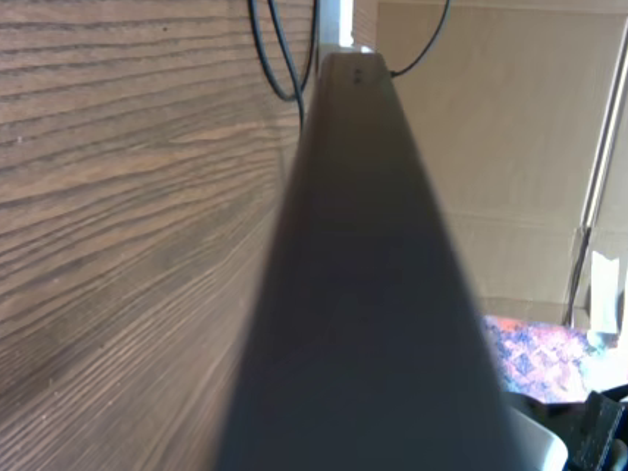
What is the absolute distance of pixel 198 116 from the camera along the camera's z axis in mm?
287

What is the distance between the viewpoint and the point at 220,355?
1.175 ft

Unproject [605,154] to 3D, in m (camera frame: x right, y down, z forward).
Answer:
(0.536, -0.149, 0.828)

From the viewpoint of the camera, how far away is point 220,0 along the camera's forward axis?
29.4 cm

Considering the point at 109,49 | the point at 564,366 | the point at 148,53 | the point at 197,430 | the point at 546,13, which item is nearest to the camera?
the point at 109,49

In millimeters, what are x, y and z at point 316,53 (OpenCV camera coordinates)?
(3, -191, 501)

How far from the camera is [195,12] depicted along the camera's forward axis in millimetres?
268

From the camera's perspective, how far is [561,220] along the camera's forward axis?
0.891 m

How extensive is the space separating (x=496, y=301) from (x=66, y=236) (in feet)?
3.065

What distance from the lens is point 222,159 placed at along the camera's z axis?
32.3 centimetres

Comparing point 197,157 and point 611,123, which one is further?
point 611,123

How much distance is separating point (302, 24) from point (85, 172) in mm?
311

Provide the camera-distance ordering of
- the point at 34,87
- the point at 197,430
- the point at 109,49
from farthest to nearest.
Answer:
the point at 197,430 → the point at 109,49 → the point at 34,87

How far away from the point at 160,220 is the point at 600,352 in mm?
1034

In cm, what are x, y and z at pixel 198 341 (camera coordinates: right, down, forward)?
(-7.5, 6.9, 32.1)

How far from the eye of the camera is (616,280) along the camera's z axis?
35.70 inches

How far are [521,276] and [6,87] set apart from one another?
95.6cm

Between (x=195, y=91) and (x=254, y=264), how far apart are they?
6.47 inches

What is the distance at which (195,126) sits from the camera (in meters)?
0.284

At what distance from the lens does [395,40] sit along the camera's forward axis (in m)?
0.867

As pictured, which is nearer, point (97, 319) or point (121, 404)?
point (97, 319)

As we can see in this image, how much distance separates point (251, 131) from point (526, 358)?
0.913 meters
